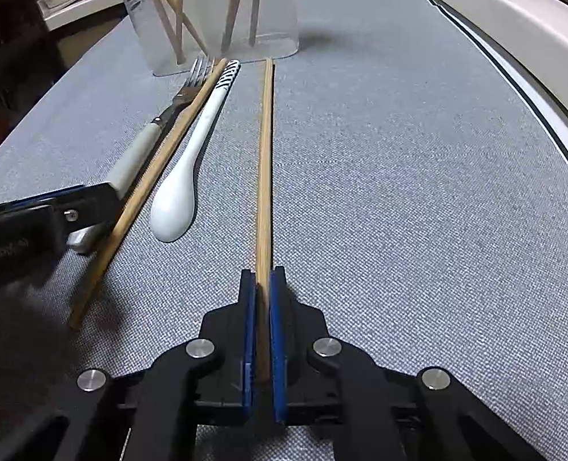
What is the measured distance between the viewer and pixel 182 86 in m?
0.257

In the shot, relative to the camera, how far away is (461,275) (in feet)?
0.400

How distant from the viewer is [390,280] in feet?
0.417

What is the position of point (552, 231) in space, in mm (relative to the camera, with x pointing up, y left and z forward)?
(-4, -121, 123)

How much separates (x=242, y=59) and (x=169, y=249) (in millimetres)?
195

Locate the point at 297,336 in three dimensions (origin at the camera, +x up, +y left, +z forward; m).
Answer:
(-0.028, -0.004, 0.090)

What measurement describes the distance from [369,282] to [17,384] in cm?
15.8

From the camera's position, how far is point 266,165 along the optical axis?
17.7 cm

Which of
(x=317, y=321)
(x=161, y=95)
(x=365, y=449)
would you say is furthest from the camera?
(x=161, y=95)

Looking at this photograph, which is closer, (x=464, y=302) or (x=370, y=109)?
(x=464, y=302)

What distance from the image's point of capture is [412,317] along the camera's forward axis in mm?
116

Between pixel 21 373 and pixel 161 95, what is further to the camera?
pixel 161 95

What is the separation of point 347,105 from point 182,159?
0.104m

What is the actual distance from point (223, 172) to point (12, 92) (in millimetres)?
934

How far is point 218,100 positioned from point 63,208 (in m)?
0.136

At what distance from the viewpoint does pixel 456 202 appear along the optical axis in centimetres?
14.4

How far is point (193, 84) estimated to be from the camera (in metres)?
0.254

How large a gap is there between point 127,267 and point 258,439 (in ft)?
0.312

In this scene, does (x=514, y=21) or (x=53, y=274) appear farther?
(x=514, y=21)

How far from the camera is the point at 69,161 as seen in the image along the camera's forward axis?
0.216 m

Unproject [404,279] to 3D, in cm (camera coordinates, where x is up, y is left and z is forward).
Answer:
(-1.9, -4.5, 12.6)

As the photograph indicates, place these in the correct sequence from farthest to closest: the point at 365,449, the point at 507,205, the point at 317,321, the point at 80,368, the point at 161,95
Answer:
the point at 161,95 → the point at 507,205 → the point at 80,368 → the point at 317,321 → the point at 365,449

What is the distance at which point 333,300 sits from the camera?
12.6cm
